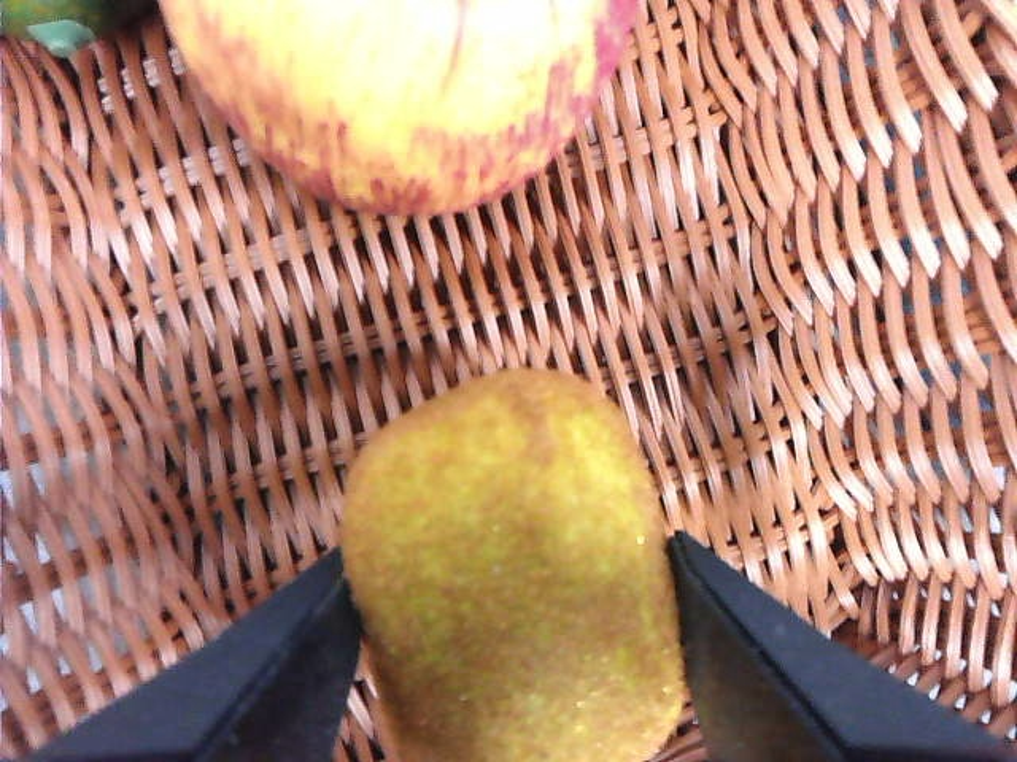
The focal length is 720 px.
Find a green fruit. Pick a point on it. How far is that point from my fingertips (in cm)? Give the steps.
Where the fingertips would meet: pixel (526, 555), depth: about 12.3 cm
Green fruit: pixel (502, 524), depth: about 9.8 cm
Forward = object depth - fingertip depth = 9.8 - 12.3 = -2.5 cm
Right of the fingertips: about -0.3 cm
Down from the fingertips: about -1.0 cm
Total distance = sqrt(forward^2 + right^2 + down^2) = sqrt((-2.5)^2 + (-0.3)^2 + (-1.0)^2) = 2.7 cm
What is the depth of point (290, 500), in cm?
15.0
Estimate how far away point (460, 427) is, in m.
0.10
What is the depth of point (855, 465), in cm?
14.9
